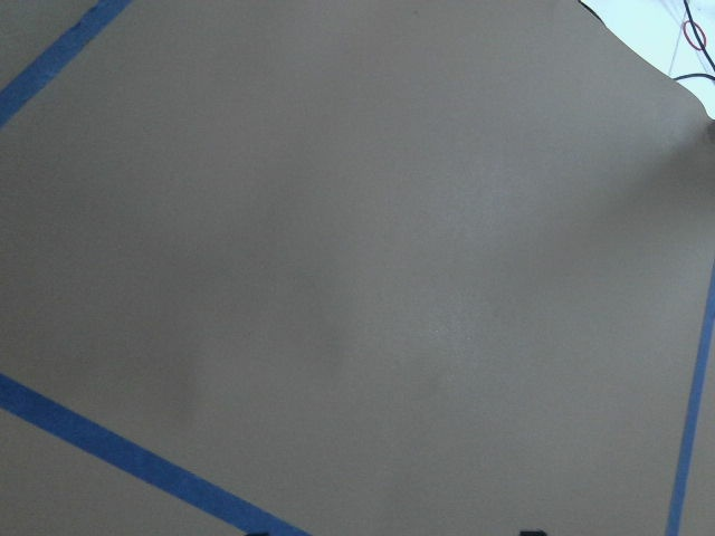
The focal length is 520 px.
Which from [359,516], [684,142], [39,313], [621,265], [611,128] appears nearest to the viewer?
[39,313]

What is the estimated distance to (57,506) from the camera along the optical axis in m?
0.185

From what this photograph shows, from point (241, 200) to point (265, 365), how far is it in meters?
0.077

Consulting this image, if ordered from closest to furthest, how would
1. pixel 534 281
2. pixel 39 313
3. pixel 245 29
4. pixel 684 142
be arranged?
pixel 39 313 < pixel 245 29 < pixel 534 281 < pixel 684 142

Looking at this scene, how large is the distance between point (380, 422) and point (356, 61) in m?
0.193

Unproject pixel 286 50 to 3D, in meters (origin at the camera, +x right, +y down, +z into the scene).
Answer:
(-0.037, -0.116, 0.272)

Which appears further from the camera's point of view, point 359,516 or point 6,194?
point 359,516

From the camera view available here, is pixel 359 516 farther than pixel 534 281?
No

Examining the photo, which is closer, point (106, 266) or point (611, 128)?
point (106, 266)

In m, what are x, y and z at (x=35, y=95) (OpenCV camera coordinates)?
(-0.136, -0.074, 0.217)

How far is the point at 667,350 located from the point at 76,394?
0.331 meters

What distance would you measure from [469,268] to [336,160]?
9.2cm

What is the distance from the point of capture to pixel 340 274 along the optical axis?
0.252m

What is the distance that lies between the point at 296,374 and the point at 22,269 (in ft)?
0.382

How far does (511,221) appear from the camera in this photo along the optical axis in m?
0.304

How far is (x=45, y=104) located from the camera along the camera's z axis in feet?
0.715

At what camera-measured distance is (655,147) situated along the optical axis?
377mm

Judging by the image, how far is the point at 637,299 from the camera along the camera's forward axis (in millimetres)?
330

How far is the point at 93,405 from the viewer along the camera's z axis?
19.7 cm

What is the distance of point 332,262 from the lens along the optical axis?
0.826 ft

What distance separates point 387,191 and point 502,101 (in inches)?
4.40

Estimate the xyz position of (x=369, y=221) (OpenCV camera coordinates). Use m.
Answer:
(0.006, -0.025, 0.266)

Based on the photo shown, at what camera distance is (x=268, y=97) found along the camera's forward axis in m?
0.261
